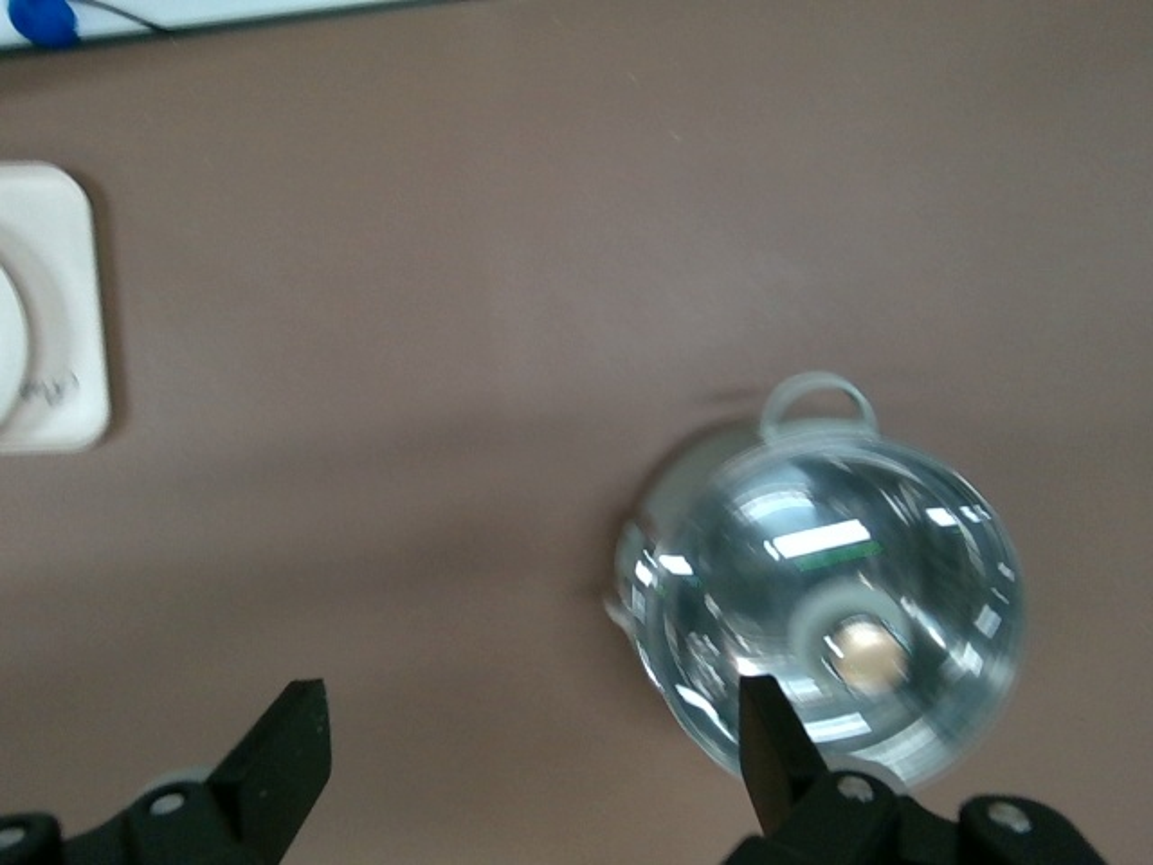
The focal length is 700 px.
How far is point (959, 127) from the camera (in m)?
0.540
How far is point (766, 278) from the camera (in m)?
0.553
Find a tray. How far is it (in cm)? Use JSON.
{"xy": [56, 253], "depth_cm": 55.8}
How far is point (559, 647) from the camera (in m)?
0.586
